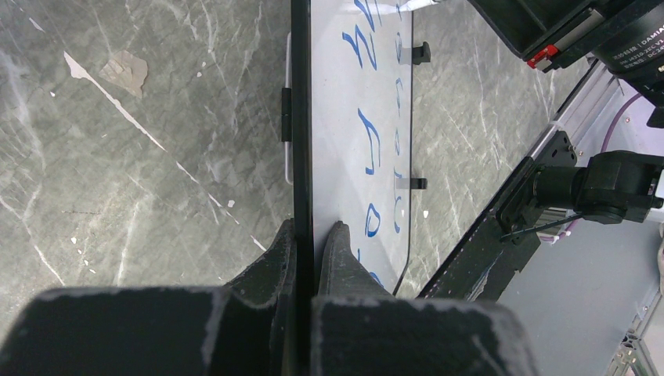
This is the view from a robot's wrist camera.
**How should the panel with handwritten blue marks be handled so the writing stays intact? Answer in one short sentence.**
Grip it by its edge and avoid rubbing the written surface.

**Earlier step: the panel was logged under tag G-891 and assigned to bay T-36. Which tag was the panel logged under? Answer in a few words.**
Tag G-891

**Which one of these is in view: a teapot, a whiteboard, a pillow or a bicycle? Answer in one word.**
Whiteboard

**What's the distance from my viewpoint to the black motor housing @ column 634, row 39 (cm)? Round it. Write numbers in words.**
twenty-one centimetres

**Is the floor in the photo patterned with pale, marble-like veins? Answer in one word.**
Yes

**I'm wondering how far the spot at pixel column 118, row 223 is from the black motor housing @ column 634, row 39. [cm] Round it. Write numbers in words.**
thirty-nine centimetres

